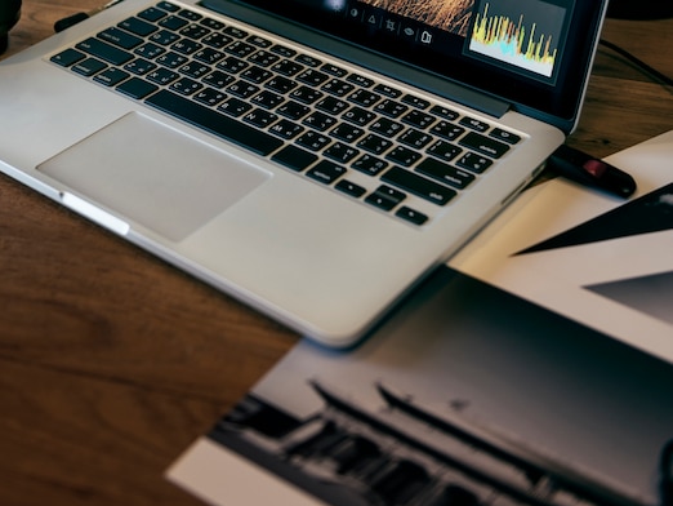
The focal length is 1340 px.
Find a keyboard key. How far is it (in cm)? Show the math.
Location: (214, 123)
Edge pixels: (124, 83), (279, 147)
Apparent size = √((279 - 124)² + (147 - 83)²) = 168 px
Actual size ≈ 8.8 cm
Distance = focal length × actual size / apparent size = 1340 × 8.8 / 168 = 70.2 cm
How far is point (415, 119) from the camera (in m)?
0.703
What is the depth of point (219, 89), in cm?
72.7
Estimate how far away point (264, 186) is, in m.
0.670
